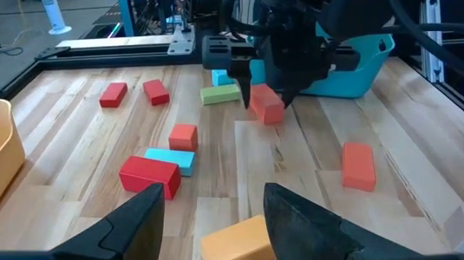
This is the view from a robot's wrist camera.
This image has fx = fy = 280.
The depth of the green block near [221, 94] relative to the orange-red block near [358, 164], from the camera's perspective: farther.
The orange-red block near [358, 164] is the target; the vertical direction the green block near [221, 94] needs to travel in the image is down.
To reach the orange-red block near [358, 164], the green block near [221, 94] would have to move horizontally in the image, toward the right.
